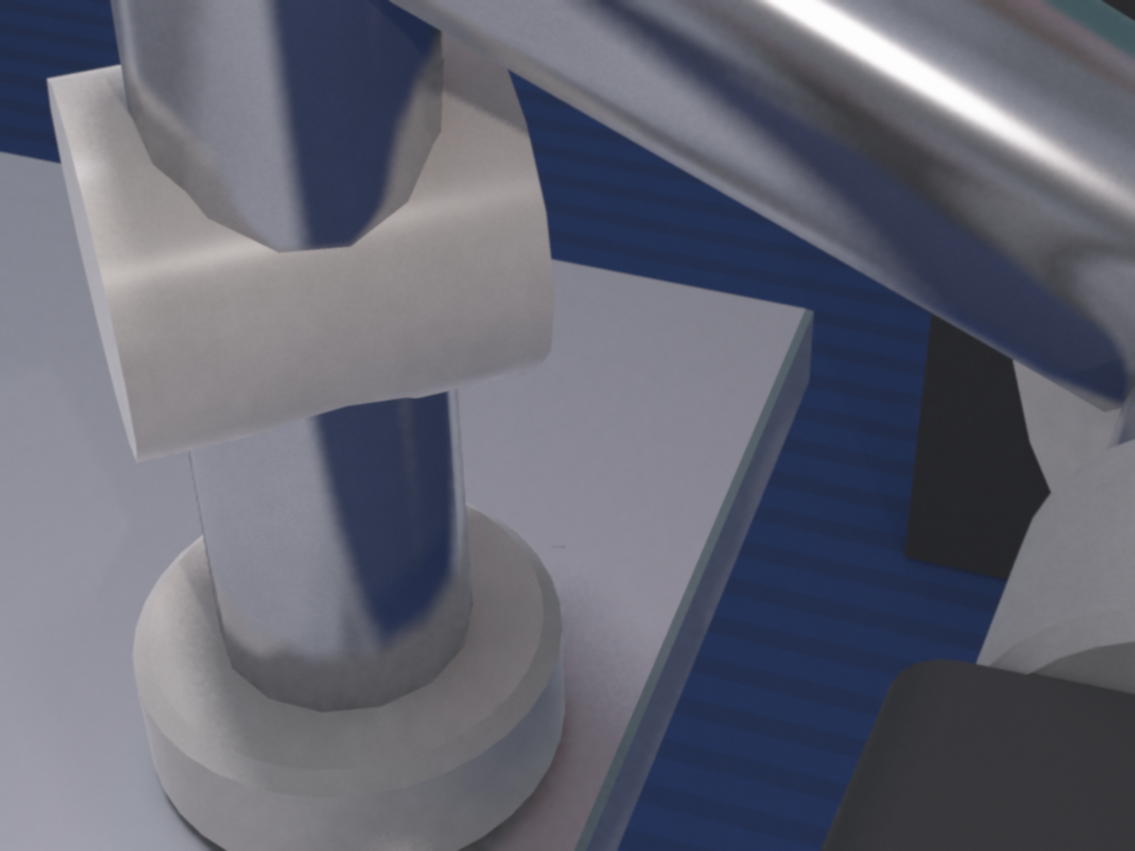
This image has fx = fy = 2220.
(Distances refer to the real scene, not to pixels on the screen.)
Tell me how far it is between the spot at pixel (531, 39) and the spot at pixel (330, 520). Answer in a sentence.
The distance from the spot at pixel (531, 39) to the spot at pixel (330, 520) is 137 millimetres.
Give me the range from the camera to the spot at pixel (473, 576). Tell me briefly.
The depth at the spot at pixel (473, 576) is 502 millimetres.
Camera distance of the spot at pixel (531, 39)? Answer in a sentence.
From the viewpoint of this photo, the spot at pixel (531, 39) is 330 millimetres away.
Depth of the spot at pixel (489, 389) from the viewer? Answer in a sentence.
In camera coordinates, the spot at pixel (489, 389) has a depth of 605 millimetres.
